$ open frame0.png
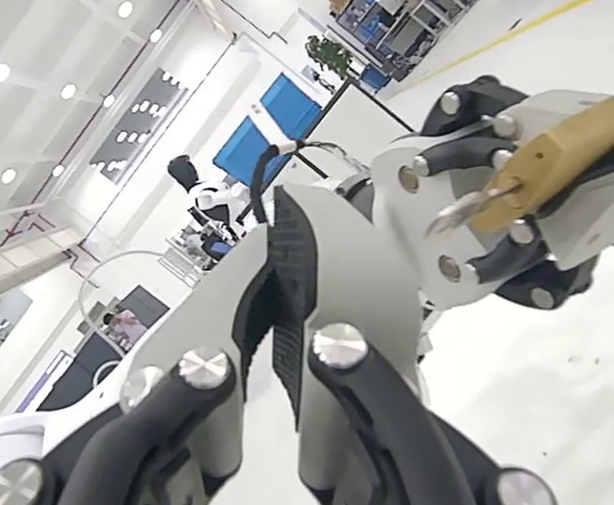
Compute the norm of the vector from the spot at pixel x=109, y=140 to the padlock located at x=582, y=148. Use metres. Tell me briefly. Somewhere around 7.3 m.
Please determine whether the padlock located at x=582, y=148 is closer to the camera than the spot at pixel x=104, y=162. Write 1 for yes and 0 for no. 1
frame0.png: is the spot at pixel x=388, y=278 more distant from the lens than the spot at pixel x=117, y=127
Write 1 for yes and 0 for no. 0
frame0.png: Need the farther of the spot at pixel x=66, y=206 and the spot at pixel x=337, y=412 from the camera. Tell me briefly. The spot at pixel x=66, y=206 lies farther out.
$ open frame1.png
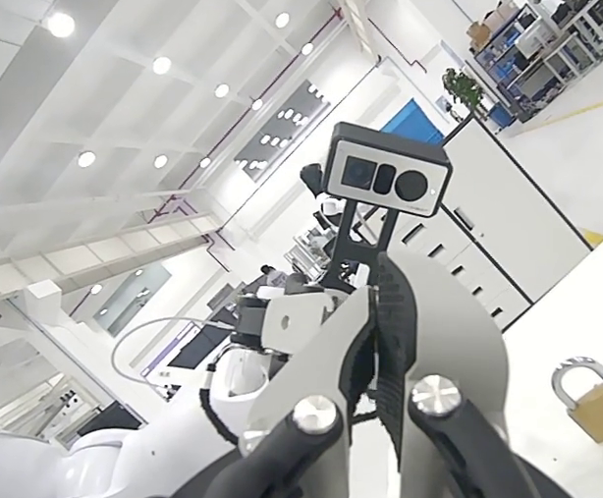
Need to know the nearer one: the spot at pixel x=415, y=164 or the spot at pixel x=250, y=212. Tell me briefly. Should be the spot at pixel x=415, y=164.
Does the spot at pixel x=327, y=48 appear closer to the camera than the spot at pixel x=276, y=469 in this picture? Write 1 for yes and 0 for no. 0
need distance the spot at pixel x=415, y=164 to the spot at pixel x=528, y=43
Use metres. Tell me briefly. Roughly 6.4 m in a straight line.
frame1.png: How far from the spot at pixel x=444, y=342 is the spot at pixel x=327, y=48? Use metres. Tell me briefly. Roughly 7.2 m in a straight line.
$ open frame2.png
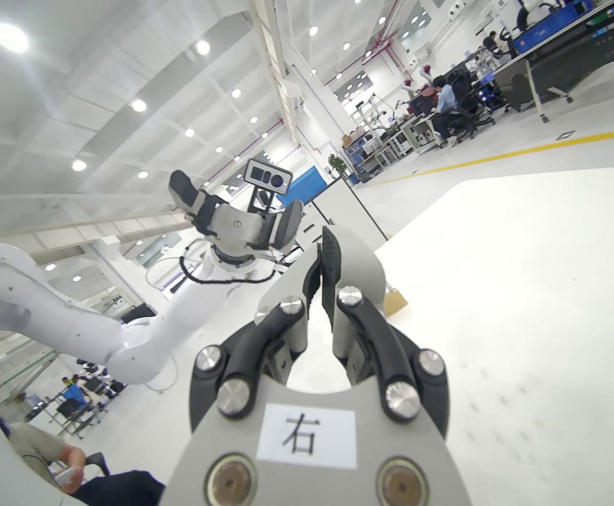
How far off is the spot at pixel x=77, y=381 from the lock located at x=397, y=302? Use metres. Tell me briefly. Roughly 6.8 m.
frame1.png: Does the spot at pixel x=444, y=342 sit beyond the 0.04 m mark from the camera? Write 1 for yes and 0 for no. 1
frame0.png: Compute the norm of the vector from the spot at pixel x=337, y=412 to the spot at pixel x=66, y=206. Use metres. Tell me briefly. Approximately 7.7 m.
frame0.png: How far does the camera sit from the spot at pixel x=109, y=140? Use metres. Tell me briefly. Around 6.8 m.
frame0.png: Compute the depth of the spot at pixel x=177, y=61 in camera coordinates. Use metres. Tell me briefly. Its depth is about 6.8 m.
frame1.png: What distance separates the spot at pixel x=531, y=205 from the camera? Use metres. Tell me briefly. 1.9 m from the camera.
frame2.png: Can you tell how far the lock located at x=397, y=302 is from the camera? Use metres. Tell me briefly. 0.4 m, roughly.
